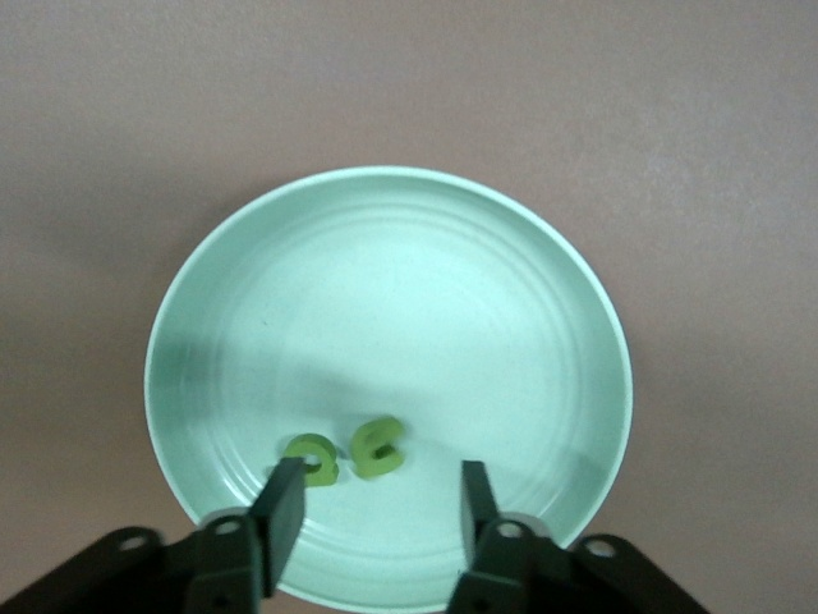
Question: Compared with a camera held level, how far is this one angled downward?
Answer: 77°

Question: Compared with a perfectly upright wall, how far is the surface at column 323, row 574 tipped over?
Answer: 38°

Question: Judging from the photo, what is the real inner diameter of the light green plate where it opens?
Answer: 18 centimeters

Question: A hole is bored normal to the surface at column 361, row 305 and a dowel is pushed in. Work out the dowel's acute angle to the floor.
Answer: 87°

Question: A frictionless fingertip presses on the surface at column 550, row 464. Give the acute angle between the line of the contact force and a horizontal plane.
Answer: 71°

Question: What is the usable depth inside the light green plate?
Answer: 2 centimeters

